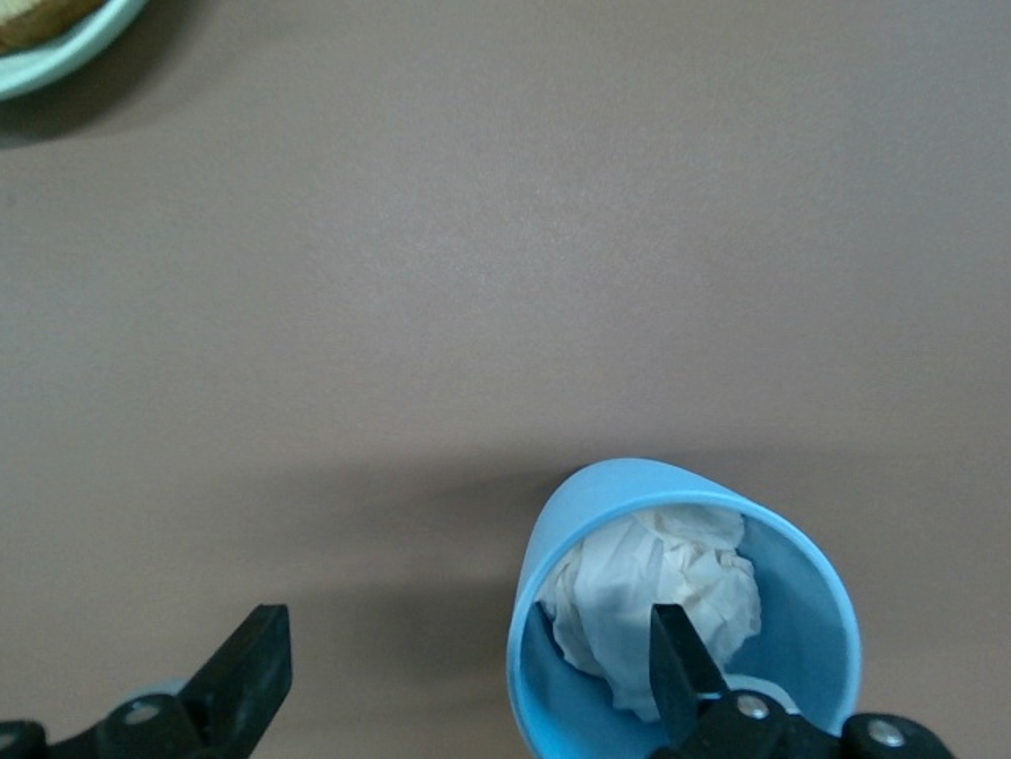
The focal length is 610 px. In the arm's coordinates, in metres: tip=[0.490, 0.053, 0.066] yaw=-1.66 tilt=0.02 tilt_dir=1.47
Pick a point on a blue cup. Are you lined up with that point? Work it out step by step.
Blue cup: at (806, 649)
Going straight down, the gripper lands at: (488, 529)
Gap right in the picture ~ 0.086 m
Gap up in the picture ~ -0.005 m
Picture right, in the arm's axes = (cos(yaw), sin(yaw)) = (cos(-1.66), sin(-1.66)) = (-0.089, -0.996)
Picture up, in the arm's axes = (-sin(yaw), cos(yaw)) = (0.996, -0.089)
Move = gap right * picture right + gap up * picture up = 0.086 * (-0.089, -0.996) + (-0.005) * (0.996, -0.089) = (-0.013, -0.085) m
Goal = tip + move = (0.490, 0.053) + (-0.013, -0.085) = (0.477, -0.032) m
Length of the move = sqrt((-0.013)**2 + (-0.085)**2) = 0.086 m
Lined up (within 0.02 m)? 0.086 >= 0.02, so no
